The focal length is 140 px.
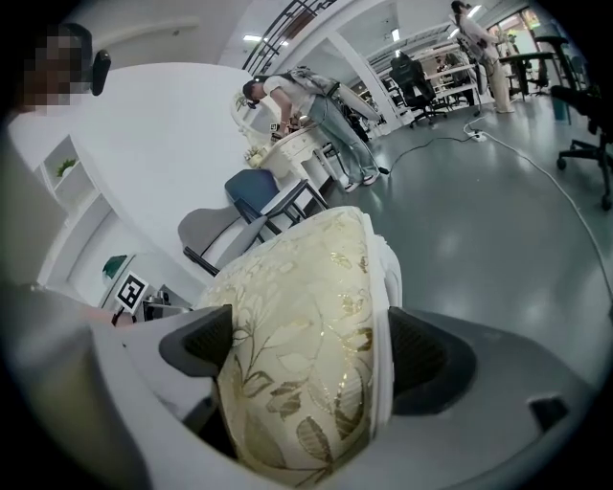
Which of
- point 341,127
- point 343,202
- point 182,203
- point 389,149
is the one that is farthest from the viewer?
point 389,149

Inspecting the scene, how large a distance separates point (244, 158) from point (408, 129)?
261.3 cm

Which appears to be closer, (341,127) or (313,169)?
(341,127)

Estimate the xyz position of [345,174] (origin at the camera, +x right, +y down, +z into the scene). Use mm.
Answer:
(531, -985, 2015)

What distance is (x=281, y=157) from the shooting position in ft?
3.363

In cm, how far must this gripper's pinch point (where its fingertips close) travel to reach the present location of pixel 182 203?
121.7

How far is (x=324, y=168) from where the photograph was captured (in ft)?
6.451

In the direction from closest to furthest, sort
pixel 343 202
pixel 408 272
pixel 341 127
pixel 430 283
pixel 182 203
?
pixel 430 283, pixel 408 272, pixel 182 203, pixel 341 127, pixel 343 202

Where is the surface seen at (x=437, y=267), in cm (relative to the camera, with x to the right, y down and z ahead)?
(52.5, 11.1, 47.7)

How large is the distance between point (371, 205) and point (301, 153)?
0.700 meters

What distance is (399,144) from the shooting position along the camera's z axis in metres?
1.568

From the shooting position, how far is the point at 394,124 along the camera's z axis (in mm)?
2207

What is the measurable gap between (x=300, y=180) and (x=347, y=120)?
688mm

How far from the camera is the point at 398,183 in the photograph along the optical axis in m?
1.021

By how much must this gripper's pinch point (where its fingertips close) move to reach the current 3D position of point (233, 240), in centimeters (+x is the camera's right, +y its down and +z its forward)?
(-54.8, -5.2, 87.2)

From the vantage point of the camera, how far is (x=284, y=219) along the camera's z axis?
4.773ft

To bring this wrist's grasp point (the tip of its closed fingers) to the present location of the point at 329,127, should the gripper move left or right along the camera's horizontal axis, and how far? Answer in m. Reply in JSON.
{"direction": "right", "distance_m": 0.176}

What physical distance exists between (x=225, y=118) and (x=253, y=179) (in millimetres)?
756

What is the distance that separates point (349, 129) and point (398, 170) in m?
0.586

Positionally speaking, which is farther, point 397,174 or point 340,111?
point 397,174

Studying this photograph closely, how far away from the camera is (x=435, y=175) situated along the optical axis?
80.7cm

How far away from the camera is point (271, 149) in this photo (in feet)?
3.285

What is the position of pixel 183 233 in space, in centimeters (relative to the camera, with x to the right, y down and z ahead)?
(-85.0, -5.1, 79.3)

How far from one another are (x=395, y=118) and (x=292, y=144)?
268.8cm

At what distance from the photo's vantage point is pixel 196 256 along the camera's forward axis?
0.604 metres

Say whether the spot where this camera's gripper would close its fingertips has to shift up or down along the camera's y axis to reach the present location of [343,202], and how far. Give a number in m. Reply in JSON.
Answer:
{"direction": "up", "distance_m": 0.427}

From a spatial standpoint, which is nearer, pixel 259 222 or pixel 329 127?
pixel 259 222
